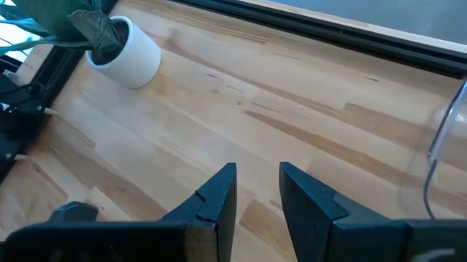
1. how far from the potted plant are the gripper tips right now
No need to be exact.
35 cm.
